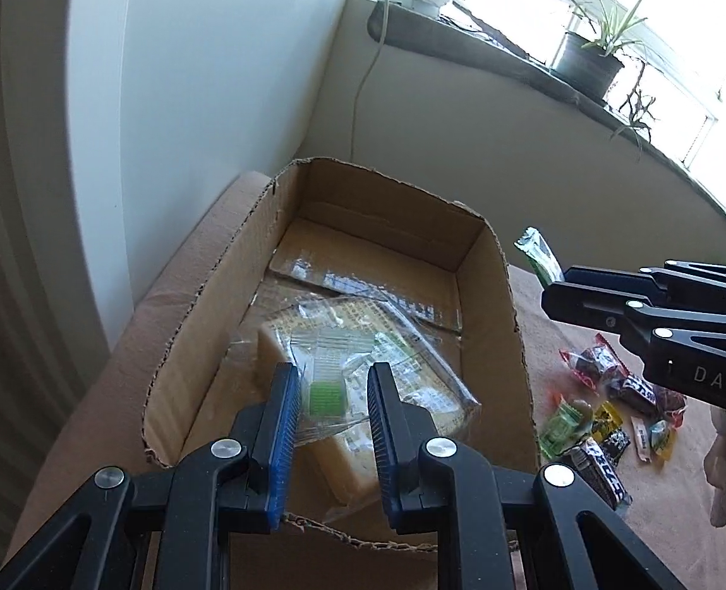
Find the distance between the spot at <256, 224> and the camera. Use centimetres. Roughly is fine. 23 cm
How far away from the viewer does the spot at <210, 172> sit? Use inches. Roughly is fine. 11 in
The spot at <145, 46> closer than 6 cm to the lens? no
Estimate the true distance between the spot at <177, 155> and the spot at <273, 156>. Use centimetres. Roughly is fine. 31 cm
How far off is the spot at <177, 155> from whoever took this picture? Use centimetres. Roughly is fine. 21 cm
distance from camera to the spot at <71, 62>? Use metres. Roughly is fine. 0.08 m
